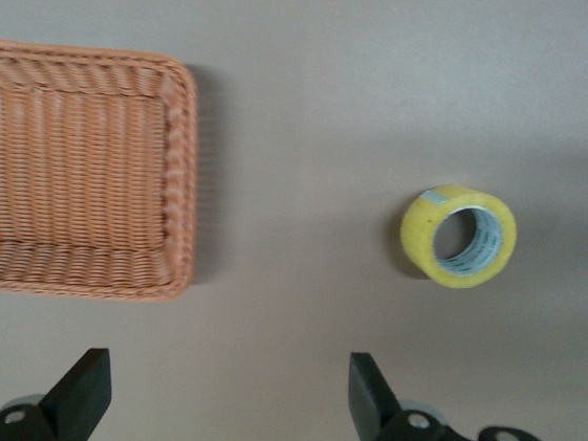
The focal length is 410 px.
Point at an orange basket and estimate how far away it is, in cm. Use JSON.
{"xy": [58, 150], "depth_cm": 44.0}
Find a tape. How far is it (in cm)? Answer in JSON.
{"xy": [484, 258], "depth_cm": 46.0}
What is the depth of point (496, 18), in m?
0.43
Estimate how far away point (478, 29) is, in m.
0.43
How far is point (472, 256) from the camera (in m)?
0.48
